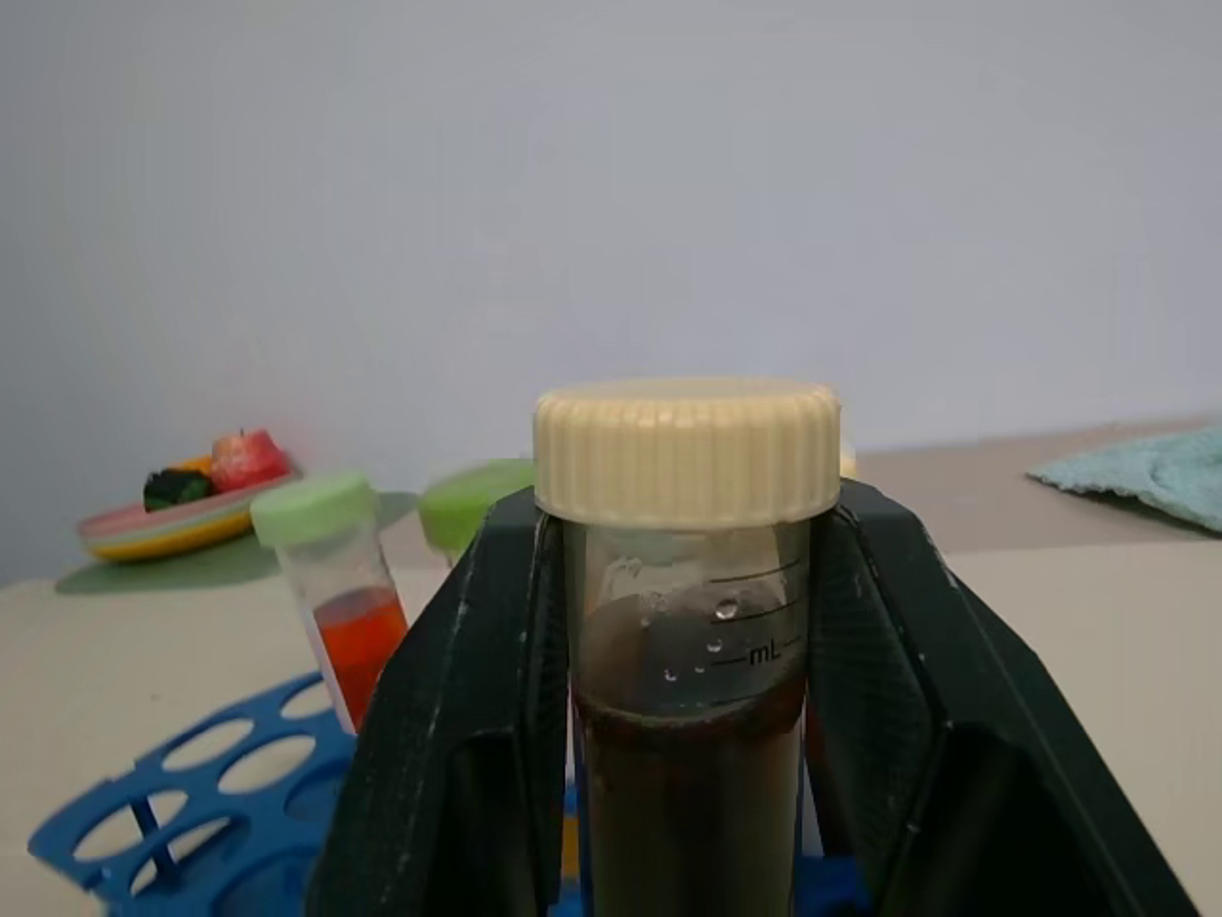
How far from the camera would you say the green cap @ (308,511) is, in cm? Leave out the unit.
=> 21.2
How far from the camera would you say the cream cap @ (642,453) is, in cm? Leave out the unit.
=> 7.1
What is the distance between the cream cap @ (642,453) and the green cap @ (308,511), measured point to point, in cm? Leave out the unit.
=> 16.5
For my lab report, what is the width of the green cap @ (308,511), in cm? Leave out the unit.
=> 1.8
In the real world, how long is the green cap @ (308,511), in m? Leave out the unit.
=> 0.035
